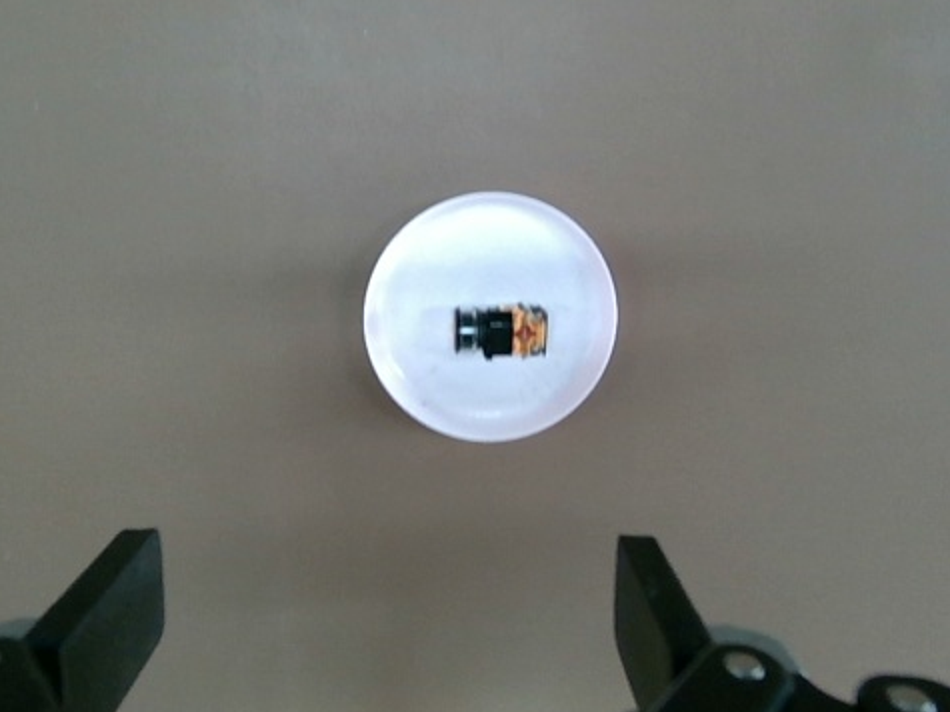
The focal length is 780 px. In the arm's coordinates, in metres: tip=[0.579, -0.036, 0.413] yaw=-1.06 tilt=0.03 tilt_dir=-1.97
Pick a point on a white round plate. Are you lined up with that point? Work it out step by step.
White round plate: at (479, 251)
Going straight down, the gripper lands at: (417, 278)
Gap right in the picture ≈ 0.045 m
Gap up in the picture ≈ 0.021 m
Picture right, in the arm's axes = (cos(yaw), sin(yaw)) = (cos(-1.06), sin(-1.06)) = (0.489, -0.872)
Picture up, in the arm's axes = (-sin(yaw), cos(yaw)) = (0.872, 0.489)
Move = gap right × picture right + gap up × picture up = 0.045 × (0.489, -0.872) + 0.021 × (0.872, 0.489) = (0.040, -0.029) m
New position = tip + move = (0.579, -0.036) + (0.040, -0.029) = (0.619, -0.065) m
Length of the move = √(0.040² + (-0.029)²) = 0.049 m
Lined up (within 0.02 m)? 0.049 ≥ 0.02, so no
